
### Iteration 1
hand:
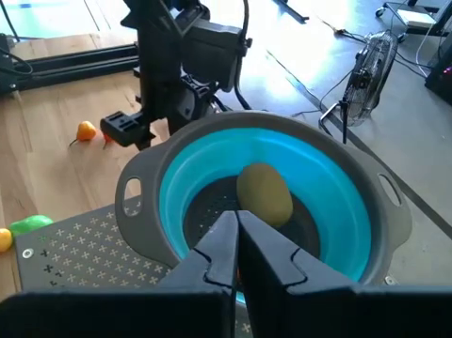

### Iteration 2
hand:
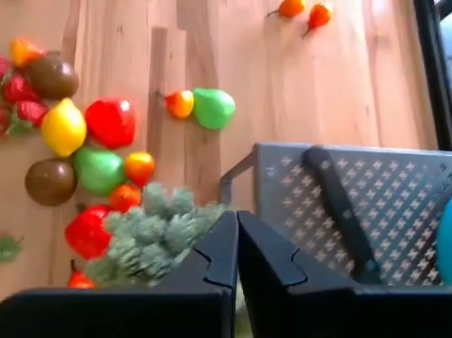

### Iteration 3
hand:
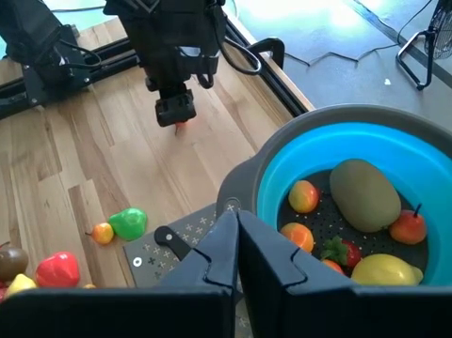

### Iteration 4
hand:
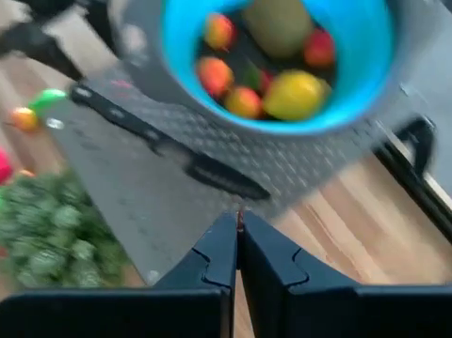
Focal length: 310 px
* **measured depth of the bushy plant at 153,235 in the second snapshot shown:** 21.2 cm
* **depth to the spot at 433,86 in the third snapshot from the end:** 45.6 cm
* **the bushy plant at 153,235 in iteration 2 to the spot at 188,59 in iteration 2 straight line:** 25.5 cm
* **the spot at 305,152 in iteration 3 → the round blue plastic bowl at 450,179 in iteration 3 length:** 12.2 cm
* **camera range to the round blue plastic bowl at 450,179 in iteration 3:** 26.9 cm
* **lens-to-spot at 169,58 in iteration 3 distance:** 40.4 cm
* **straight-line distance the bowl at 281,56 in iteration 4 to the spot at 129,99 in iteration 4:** 14.9 cm
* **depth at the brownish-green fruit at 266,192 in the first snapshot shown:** 29.2 cm
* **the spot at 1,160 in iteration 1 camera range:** 48.0 cm
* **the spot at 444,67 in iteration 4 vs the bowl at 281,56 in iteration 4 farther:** the spot at 444,67 in iteration 4
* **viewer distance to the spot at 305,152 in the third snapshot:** 29.8 cm
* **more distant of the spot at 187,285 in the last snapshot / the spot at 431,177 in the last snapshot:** the spot at 431,177 in the last snapshot
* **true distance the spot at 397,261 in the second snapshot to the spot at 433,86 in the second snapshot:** 33.6 cm
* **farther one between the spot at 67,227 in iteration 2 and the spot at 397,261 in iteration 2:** the spot at 67,227 in iteration 2
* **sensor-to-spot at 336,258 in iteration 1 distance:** 27.3 cm
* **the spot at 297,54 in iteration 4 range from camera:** 29.2 cm
